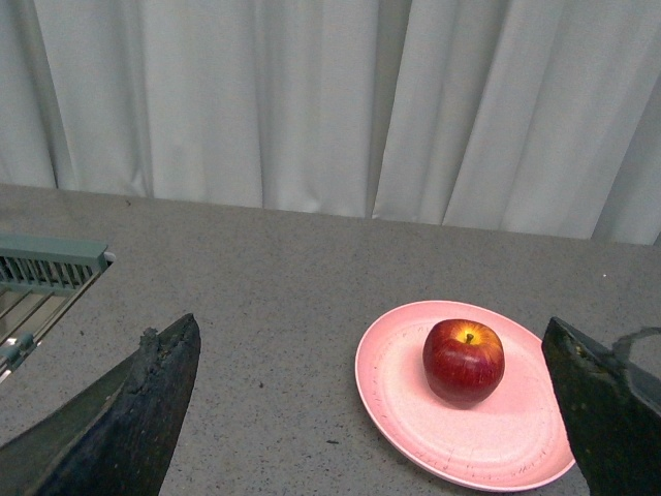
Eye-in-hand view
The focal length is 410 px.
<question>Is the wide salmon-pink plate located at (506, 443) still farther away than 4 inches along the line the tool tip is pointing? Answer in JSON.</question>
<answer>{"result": true}</answer>
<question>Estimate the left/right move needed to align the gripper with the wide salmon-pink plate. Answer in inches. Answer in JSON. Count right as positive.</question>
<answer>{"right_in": 6}</answer>
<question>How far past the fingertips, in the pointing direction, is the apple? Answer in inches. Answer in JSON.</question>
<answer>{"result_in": 8}</answer>
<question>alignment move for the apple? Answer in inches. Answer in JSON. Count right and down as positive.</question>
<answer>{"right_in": 4, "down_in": 8}</answer>
